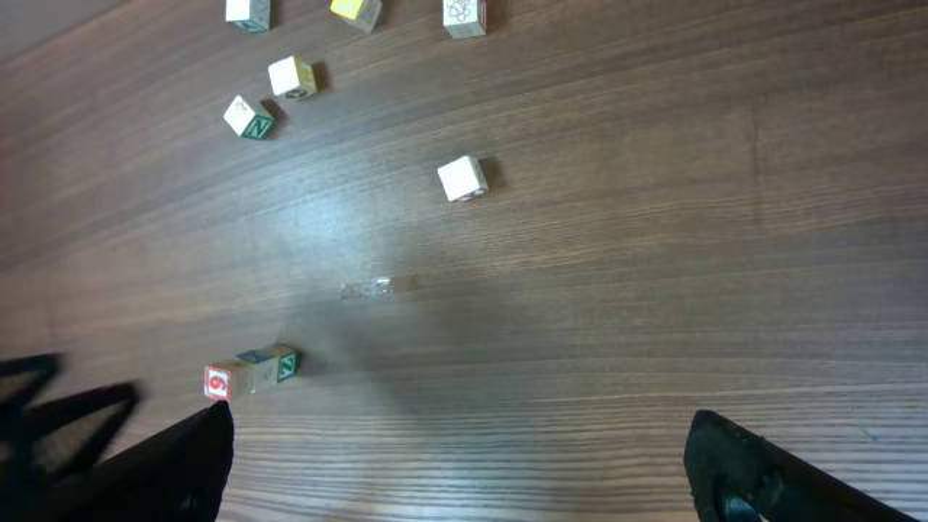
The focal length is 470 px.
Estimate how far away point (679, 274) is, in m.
0.38
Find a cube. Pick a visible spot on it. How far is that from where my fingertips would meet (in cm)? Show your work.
Where the fingertips would meet: at (458, 433), depth ≈ 9.5 cm
Cube: at (461, 173), depth ≈ 40.4 cm
Ahead = object depth - fingertip depth = 40.4 - 9.5 = 30.9 cm
Right of the fingertips ≈ 0.2 cm
Down from the fingertips ≈ -10.9 cm
Total distance = √(ahead² + right² + down²) = √(30.9² + 0.2² + (-10.9)²) = 32.8 cm
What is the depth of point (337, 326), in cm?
48.7
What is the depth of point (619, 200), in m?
0.39
